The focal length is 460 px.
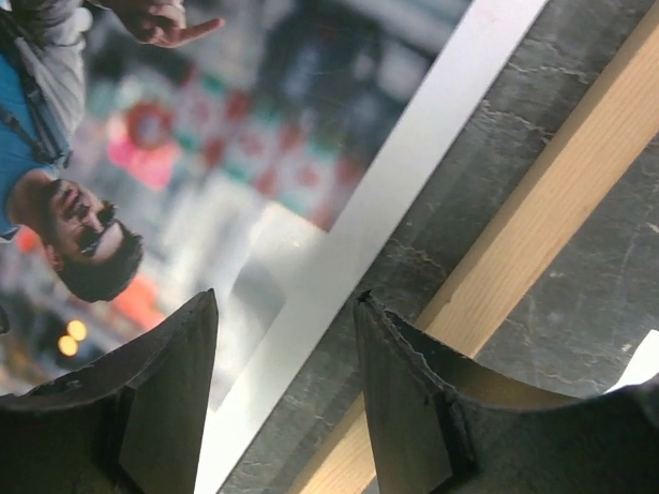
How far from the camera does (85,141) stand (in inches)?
6.44

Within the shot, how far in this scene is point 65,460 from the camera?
0.050m

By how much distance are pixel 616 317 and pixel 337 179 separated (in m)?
0.095

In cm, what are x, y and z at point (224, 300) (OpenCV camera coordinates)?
(-3.8, 1.9, 16.4)

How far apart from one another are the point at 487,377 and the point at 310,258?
0.270 feet

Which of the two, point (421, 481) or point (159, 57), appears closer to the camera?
point (421, 481)

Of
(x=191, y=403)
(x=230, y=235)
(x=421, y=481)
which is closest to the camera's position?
(x=421, y=481)

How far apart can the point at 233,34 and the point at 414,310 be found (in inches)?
4.24

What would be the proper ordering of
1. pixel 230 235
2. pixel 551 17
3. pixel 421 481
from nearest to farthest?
1. pixel 421 481
2. pixel 551 17
3. pixel 230 235

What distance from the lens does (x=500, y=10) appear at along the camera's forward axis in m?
0.133

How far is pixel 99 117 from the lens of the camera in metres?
0.161

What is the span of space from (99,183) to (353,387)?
12.0 centimetres

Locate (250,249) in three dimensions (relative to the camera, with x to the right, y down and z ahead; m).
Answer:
(-0.028, 0.001, 0.159)

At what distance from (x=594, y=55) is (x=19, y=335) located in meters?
0.230

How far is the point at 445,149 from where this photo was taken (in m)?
0.142

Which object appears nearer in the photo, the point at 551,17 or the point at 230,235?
the point at 551,17

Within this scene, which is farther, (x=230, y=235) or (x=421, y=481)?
(x=230, y=235)

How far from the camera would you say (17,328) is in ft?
0.602

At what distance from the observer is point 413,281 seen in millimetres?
156

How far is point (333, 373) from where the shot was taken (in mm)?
167

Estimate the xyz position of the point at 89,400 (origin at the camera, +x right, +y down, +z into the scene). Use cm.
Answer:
(-3.3, 2.1, 6.1)

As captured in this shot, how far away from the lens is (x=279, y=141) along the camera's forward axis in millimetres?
150

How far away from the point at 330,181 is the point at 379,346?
6.0 centimetres
